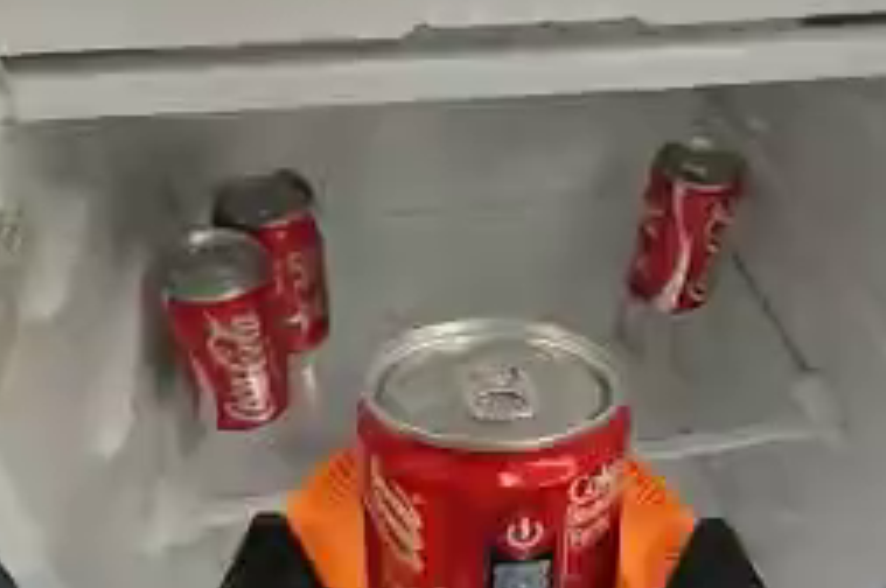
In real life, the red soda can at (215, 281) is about 107 millimetres long.
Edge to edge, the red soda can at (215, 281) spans 47 millimetres.
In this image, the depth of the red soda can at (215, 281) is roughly 413 millimetres.
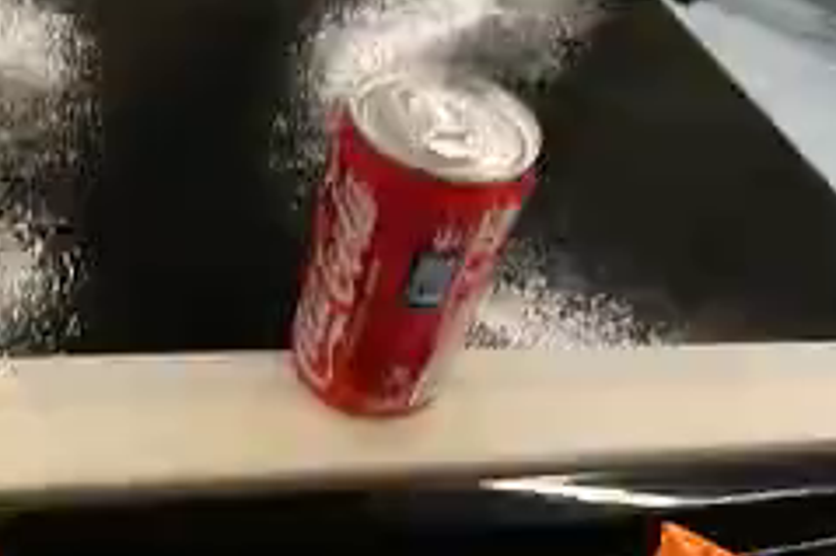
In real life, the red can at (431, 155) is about 110 millimetres long.
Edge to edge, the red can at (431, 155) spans 55 millimetres.
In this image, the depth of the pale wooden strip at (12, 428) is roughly 271 millimetres.
